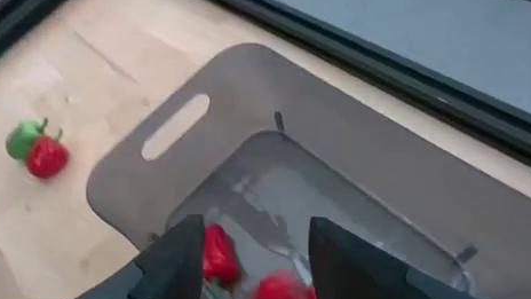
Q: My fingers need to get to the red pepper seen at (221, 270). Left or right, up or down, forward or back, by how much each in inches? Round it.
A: 1 inch left / 3 inches down / 4 inches forward
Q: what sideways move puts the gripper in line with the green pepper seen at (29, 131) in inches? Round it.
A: 7 inches left
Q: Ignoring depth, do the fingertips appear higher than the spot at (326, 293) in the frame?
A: yes
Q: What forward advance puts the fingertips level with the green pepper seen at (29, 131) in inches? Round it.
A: 9 inches
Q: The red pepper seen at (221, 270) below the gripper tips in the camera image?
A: yes
